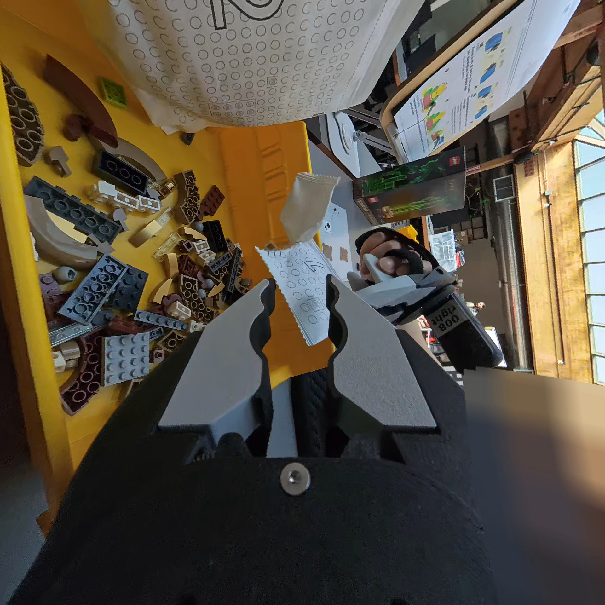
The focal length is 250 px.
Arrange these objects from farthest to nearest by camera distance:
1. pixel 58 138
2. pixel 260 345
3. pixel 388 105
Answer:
pixel 388 105, pixel 58 138, pixel 260 345

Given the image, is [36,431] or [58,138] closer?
[36,431]

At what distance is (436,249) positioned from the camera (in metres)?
2.31

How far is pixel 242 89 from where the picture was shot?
18.4cm

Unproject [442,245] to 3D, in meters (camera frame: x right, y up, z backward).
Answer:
(1.259, 0.507, -2.276)

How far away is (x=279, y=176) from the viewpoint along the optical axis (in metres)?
0.26

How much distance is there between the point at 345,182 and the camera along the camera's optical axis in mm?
660

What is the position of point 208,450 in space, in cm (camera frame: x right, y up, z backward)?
(-2.4, -3.8, -6.4)

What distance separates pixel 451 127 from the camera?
61.4 cm

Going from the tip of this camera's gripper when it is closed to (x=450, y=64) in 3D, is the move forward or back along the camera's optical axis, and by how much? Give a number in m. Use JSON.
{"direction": "forward", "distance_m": 0.281}

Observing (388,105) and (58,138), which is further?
(388,105)

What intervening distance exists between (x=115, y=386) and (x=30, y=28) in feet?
0.76

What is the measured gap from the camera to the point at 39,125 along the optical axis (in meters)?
0.15

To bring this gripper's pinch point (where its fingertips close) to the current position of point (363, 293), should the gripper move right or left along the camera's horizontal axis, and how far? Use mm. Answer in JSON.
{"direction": "right", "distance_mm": 48}

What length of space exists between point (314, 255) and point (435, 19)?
652.4 cm

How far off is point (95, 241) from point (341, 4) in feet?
0.69

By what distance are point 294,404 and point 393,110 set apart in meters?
0.55

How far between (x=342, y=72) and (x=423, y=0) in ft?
0.20

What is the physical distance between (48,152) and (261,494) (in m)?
0.22

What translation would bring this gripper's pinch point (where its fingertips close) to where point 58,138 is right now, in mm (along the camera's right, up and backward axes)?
(-156, 91, -10)

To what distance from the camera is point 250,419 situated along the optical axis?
7.2 centimetres

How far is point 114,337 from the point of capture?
0.17m

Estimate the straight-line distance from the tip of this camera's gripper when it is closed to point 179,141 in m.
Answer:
0.20

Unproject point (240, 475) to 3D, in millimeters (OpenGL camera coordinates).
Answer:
(-12, -35, -51)

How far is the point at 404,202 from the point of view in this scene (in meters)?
0.70

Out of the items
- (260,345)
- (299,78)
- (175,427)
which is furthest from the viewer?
(299,78)
